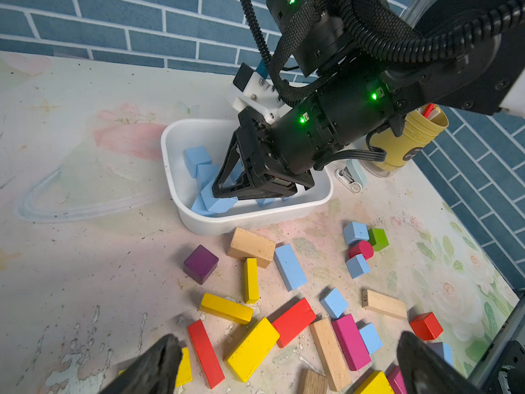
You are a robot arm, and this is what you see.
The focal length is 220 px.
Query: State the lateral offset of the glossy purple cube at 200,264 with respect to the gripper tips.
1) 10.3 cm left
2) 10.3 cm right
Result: 1
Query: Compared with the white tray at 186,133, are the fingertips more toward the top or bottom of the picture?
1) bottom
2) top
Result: 1
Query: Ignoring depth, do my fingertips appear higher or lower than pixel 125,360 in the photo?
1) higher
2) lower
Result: 1
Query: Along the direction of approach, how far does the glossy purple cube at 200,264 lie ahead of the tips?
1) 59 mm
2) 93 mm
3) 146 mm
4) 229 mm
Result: 3
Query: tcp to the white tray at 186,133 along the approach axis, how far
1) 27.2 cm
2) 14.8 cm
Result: 1
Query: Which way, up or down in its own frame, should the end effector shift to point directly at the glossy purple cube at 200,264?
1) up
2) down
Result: 2
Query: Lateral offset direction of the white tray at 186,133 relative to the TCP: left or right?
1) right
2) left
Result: 2
